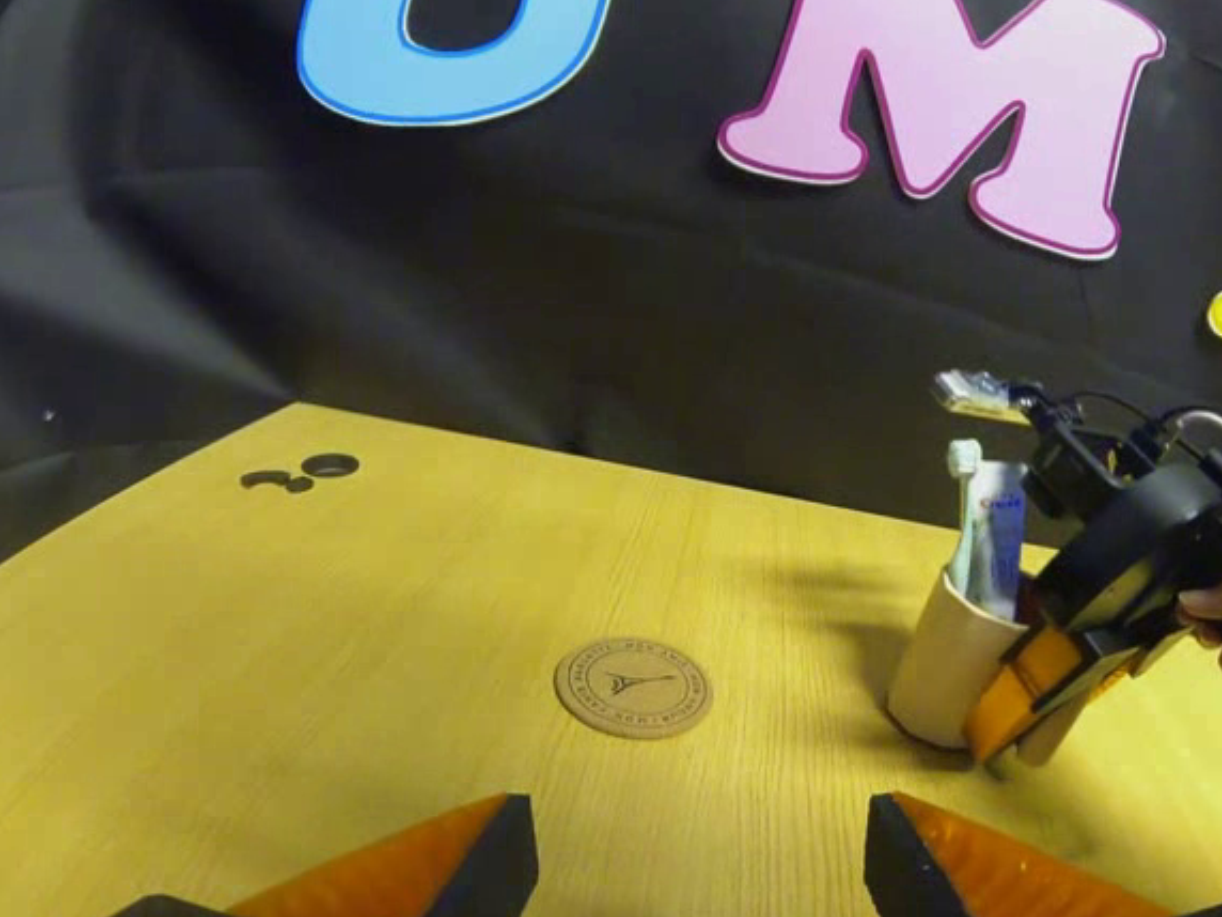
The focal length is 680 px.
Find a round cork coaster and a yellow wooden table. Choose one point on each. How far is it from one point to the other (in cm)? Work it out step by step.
Round cork coaster: pixel (633, 687), depth ~ 35.9 cm
Yellow wooden table: pixel (199, 685), depth ~ 26.5 cm
Difference in the image plane ~ 21.5 cm
Depth difference = 35.9 - 26.5 = 9.4 cm
Straight-line distance = sqrt(difference in the image plane**2 + depth difference**2) = sqrt(21.5**2 + 9.4**2) = 23.5 cm
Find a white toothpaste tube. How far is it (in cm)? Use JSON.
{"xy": [1000, 546], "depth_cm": 32.9}
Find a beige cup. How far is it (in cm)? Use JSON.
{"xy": [936, 674], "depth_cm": 35.1}
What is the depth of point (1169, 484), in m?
0.229
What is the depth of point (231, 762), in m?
0.231
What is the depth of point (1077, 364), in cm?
58.2
